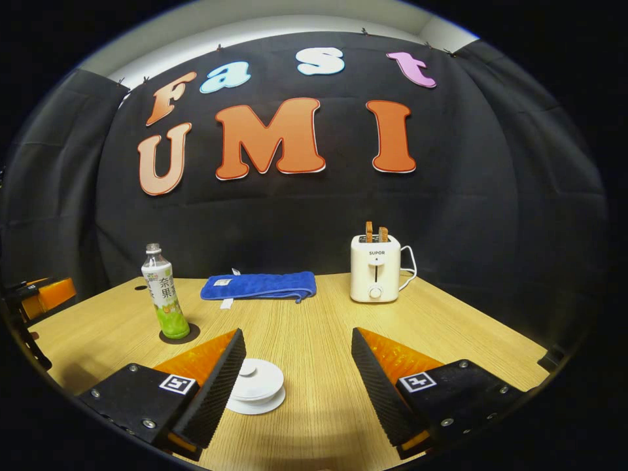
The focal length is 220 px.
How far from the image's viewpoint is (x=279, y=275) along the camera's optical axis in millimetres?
677

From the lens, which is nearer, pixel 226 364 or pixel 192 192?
pixel 226 364

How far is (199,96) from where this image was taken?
23.82 inches

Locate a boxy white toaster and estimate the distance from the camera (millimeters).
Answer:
(375,268), 482 millimeters

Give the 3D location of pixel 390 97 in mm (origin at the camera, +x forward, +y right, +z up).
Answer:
(622, 320, 616)

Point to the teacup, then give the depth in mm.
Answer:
(256, 386), 154 mm

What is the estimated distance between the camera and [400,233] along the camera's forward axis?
2.380 ft

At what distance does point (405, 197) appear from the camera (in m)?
0.700

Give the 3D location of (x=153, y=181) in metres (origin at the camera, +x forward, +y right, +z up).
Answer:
(0.653, -0.652, 0.262)

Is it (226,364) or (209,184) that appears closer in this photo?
(226,364)

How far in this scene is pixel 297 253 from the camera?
0.733 m

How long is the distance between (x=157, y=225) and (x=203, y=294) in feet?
1.356

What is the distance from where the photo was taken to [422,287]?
56.2 centimetres

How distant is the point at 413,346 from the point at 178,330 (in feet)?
1.433

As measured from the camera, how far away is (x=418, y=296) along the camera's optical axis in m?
0.505

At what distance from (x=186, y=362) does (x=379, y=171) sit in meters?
0.752

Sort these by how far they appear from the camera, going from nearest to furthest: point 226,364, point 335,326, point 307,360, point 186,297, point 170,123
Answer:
point 226,364
point 307,360
point 335,326
point 186,297
point 170,123

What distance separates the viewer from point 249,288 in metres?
0.582

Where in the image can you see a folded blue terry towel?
(260, 286)

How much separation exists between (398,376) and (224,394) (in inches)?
3.62
